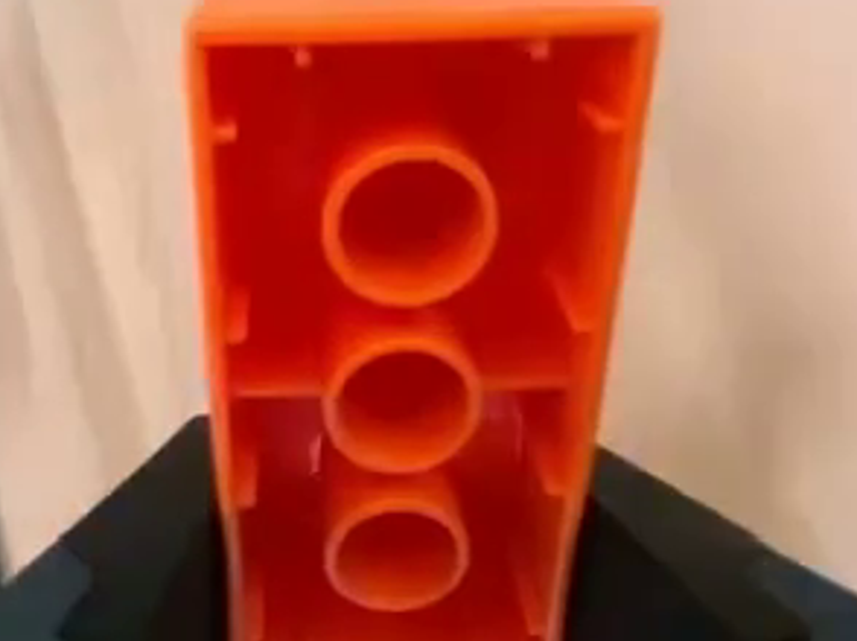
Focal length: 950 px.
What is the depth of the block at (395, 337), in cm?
7.5
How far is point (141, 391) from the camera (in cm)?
40.6
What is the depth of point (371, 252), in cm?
7.5
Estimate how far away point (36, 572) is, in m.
0.066
